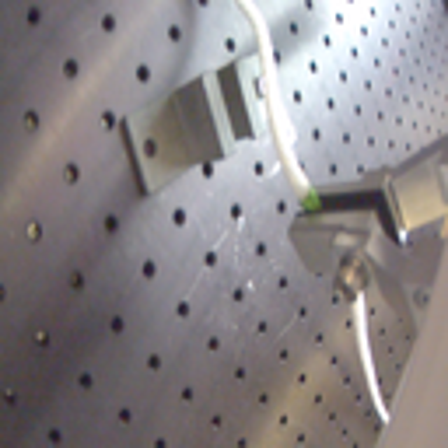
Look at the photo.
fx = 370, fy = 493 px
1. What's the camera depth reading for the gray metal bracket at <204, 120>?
16.1 cm
